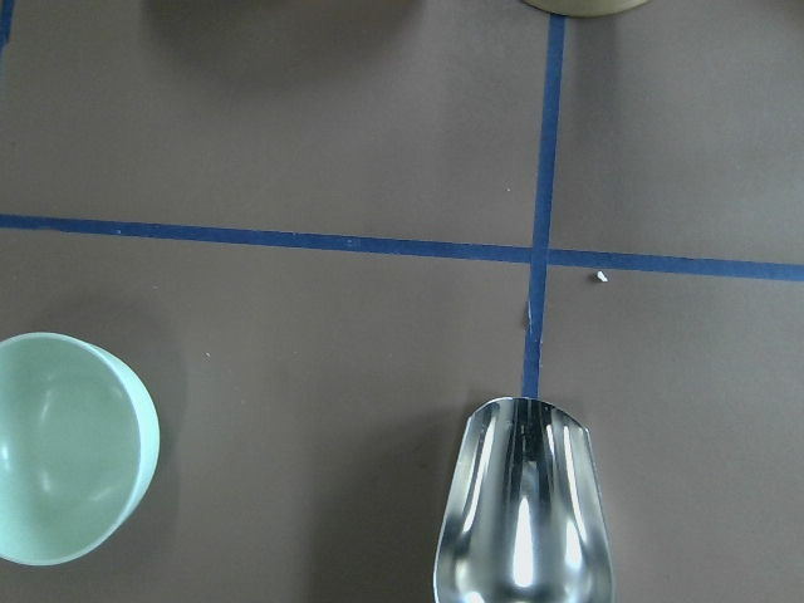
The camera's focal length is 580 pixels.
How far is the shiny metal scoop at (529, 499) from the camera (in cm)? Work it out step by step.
Actual size ≈ 8.8 cm
Opposite edges: (447, 499), (599, 499)
Apparent size = 599 - 447 = 152 px
Distance from the camera = focal length × actual size / apparent size = 580 × 8.8 / 152 = 33.6 cm
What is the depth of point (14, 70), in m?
0.425
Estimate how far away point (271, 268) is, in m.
0.389
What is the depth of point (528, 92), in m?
0.374
